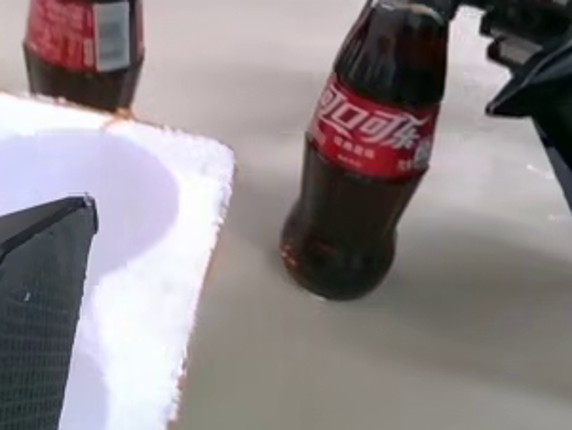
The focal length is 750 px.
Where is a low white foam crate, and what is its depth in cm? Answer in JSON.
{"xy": [18, 153], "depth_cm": 25.5}
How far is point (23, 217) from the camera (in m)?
0.088
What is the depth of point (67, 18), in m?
0.336
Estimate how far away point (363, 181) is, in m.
0.328
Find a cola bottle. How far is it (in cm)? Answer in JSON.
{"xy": [367, 153], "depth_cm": 32.2}
